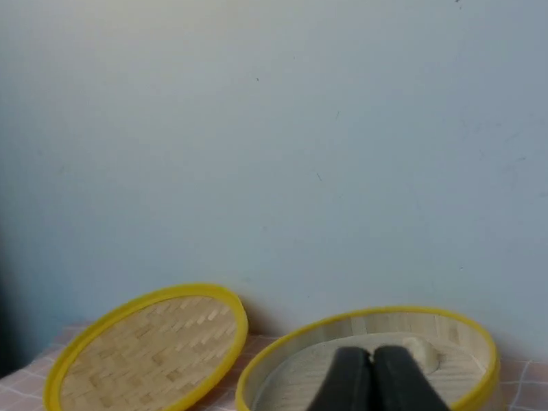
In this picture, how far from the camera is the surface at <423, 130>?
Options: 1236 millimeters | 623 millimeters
623 millimeters

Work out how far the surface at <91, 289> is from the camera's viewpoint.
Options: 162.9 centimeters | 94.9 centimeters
94.9 centimeters

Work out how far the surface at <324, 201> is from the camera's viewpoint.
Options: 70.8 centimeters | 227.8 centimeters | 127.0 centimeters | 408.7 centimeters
70.8 centimeters

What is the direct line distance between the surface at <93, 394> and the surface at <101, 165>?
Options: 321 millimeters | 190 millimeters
321 millimeters

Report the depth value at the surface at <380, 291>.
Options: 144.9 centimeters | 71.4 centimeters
71.4 centimeters

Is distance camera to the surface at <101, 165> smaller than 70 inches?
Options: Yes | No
Yes

